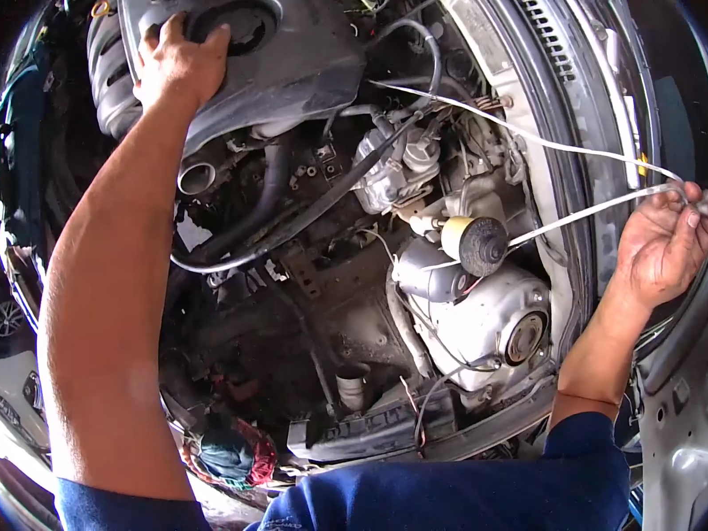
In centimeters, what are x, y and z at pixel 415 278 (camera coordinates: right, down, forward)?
(7.8, 1.6, 33.8)

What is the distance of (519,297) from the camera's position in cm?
32.4

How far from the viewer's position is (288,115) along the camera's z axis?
0.30m

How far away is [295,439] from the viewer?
37.2 cm

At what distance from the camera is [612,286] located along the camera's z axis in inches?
7.12

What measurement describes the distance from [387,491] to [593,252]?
1.150 feet

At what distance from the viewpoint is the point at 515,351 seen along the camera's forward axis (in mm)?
329

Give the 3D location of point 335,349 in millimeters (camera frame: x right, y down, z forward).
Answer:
(-36, 160, 501)

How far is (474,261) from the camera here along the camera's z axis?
22.9cm

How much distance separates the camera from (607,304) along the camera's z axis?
0.19 m

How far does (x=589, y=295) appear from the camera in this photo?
21.8 centimetres

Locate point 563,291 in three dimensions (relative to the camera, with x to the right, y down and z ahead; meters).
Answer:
(0.303, 0.034, 0.309)

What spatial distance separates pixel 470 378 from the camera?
0.35 metres

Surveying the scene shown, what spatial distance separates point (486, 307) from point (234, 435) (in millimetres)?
447
